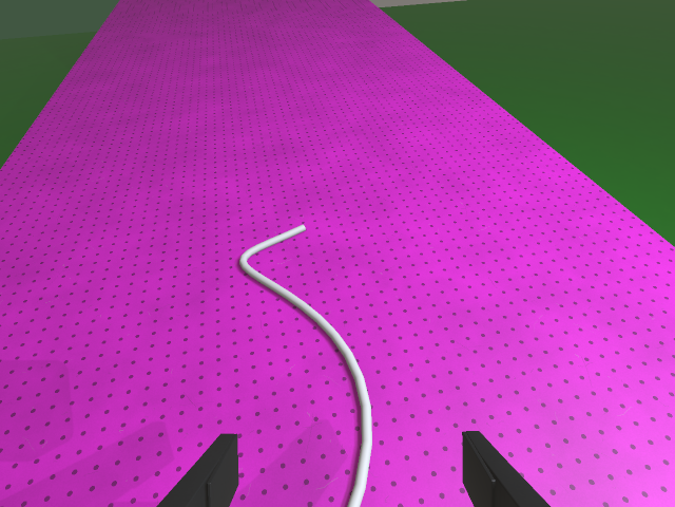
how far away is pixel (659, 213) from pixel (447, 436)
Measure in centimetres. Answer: Just about 191.6 cm.
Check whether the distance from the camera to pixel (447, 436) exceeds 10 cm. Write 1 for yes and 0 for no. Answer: 1
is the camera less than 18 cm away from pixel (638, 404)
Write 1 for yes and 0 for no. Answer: 0
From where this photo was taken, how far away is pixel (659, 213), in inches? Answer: Roughly 67.3 in.
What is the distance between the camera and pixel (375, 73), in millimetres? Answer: Its depth is about 667 mm.
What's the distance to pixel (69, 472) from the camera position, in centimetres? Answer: Maybe 23.2 cm.
